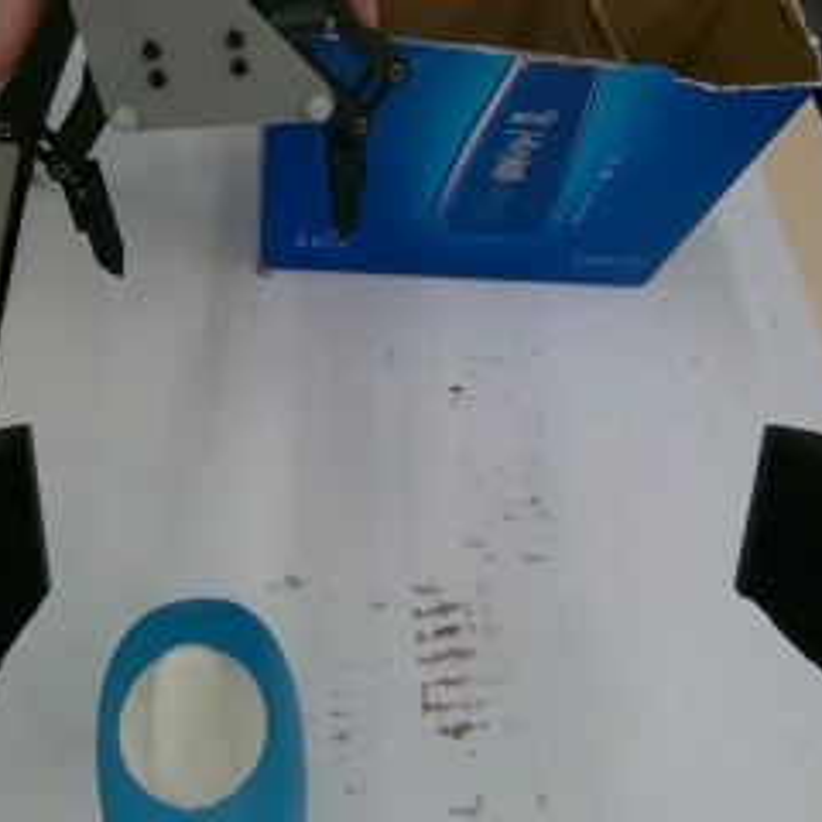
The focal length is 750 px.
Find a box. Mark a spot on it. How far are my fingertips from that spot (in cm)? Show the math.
Where the fingertips would meet: pixel (383, 453), depth ≈ 11.2 cm
Box: pixel (583, 111), depth ≈ 34.1 cm
Ahead = object depth − fingertip depth = 34.1 − 11.2 = 22.9 cm
Right of the fingertips ≈ 11.1 cm
Down from the fingertips ≈ -14.4 cm
Distance = √(ahead² + right² + down²) = √(22.9² + 11.1² + (-14.4)²) = 29.2 cm
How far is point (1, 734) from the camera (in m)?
0.33
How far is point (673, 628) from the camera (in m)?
0.38
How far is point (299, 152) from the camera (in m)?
0.37
